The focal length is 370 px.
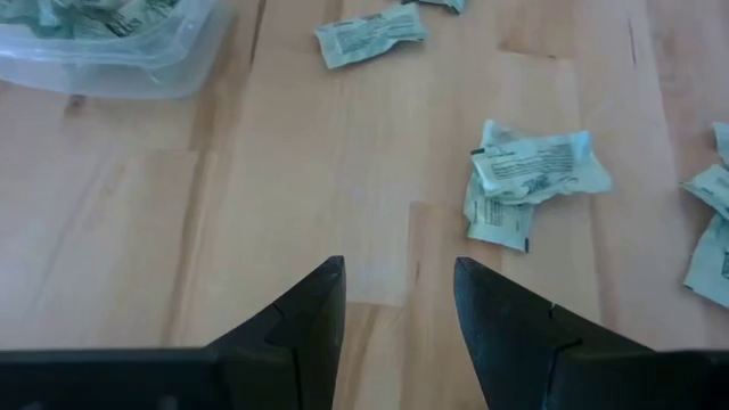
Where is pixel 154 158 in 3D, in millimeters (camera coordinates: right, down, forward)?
(-101, -23, 173)

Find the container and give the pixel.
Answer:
[137, 75]

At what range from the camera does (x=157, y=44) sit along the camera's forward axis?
144 millimetres

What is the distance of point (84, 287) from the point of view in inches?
6.10

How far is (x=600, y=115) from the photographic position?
189 mm

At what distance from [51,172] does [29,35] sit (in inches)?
2.44

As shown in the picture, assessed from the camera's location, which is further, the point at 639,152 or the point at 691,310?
the point at 639,152

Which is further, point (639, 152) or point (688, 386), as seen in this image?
point (639, 152)

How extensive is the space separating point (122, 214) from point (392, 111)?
0.14 metres

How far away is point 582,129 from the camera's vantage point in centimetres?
18.6

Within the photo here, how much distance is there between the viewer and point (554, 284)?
0.16 m

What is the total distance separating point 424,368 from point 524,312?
0.301 ft

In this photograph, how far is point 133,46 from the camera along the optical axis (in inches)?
5.57

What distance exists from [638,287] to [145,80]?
255 mm

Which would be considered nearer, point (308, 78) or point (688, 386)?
point (688, 386)

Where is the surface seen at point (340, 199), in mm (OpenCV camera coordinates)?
(-13, -4, 170)

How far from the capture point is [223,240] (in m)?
0.16

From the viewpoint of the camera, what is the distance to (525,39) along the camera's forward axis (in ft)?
0.66
